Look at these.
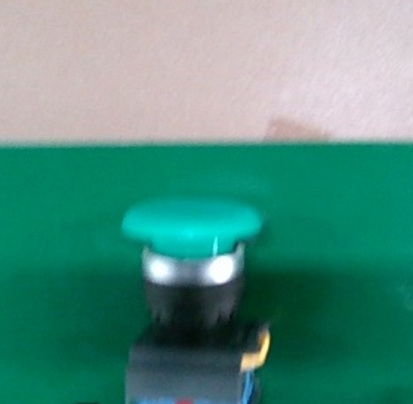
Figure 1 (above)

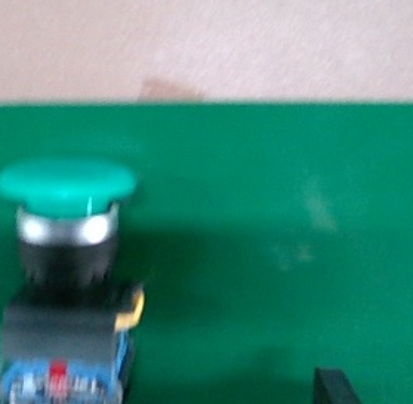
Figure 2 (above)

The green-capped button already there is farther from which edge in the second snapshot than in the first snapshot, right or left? Right.
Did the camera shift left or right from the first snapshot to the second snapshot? Right.
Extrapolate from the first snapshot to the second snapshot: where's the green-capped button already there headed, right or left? Left.
